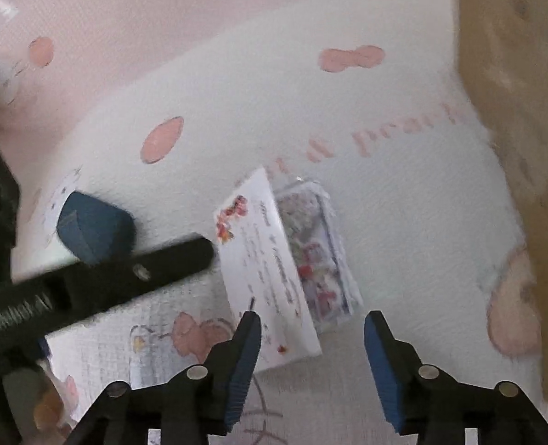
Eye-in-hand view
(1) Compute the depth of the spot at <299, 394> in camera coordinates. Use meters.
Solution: 0.134 meters
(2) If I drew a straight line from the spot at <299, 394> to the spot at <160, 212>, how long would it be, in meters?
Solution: 0.174 meters
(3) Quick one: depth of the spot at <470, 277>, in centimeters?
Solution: 12.2 centimeters
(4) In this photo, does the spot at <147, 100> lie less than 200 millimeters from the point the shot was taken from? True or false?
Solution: false
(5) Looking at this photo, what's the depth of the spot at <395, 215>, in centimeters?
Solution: 15.1 centimeters
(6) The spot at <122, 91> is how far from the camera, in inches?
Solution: 14.0 inches
